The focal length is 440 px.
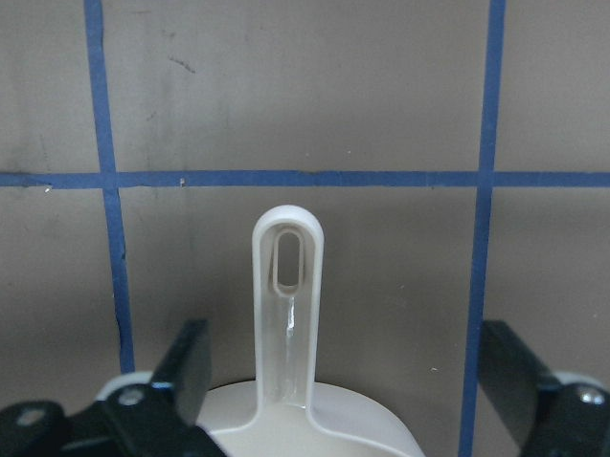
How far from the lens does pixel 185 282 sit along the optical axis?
292mm

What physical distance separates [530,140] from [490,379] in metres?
0.193

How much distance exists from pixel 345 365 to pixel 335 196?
11.6 cm

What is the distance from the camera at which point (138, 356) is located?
0.302m

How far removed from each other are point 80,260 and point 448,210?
240 millimetres

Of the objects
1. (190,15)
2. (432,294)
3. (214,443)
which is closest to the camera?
(214,443)

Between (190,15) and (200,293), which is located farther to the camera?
(200,293)

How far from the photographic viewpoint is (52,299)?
0.965ft

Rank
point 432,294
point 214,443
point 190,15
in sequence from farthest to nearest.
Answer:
1. point 432,294
2. point 190,15
3. point 214,443

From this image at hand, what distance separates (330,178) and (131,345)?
0.175 meters

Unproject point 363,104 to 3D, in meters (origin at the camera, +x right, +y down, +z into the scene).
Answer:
(0.036, -0.076, 0.271)

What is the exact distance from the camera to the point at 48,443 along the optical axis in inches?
3.52

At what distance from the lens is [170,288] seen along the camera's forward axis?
0.292 m

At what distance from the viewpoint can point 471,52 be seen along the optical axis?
265mm

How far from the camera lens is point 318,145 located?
0.275 meters

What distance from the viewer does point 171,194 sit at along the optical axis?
0.281 metres

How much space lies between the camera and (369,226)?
28.4cm

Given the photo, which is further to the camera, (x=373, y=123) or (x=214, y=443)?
(x=373, y=123)

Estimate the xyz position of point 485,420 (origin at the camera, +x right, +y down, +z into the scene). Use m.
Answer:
(0.127, 0.135, 0.309)

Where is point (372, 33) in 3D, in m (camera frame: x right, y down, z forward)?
(0.041, -0.116, 0.263)

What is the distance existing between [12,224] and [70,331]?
79 millimetres

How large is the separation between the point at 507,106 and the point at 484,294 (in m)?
0.121
